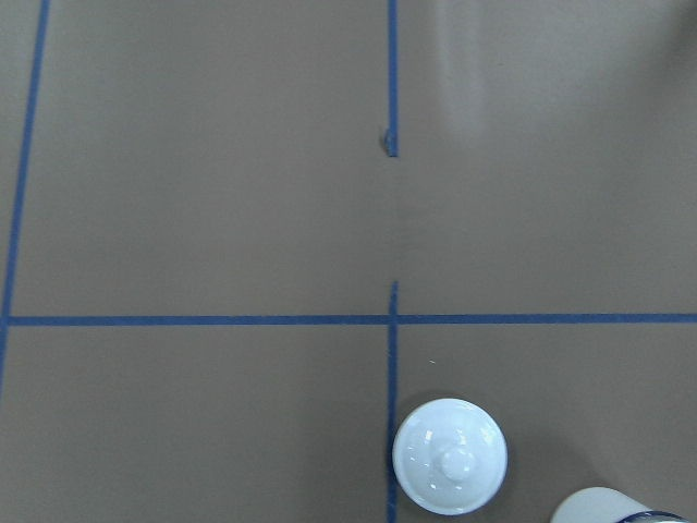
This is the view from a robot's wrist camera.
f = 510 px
- If I'm looking through this camera, how far away is the surface at (118, 29)? Answer in a sentence.
- The surface at (118, 29) lies at roughly 0.56 meters from the camera.
- Please report the distance between the lens and the surface at (497, 34). Answer in a sentence.
- The z-distance from the camera to the surface at (497, 34) is 0.56 meters.
- Does the surface at (683, 503) lie beyond 0.86 meters of the camera? Return a boolean.
- false
- please estimate depth for the surface at (399, 221)
Answer in a sentence.
- The distance from the camera to the surface at (399, 221) is 0.53 meters.
- Is the surface at (329, 81) nearer than 0.3 meters to the camera or not? Return a boolean.
- false
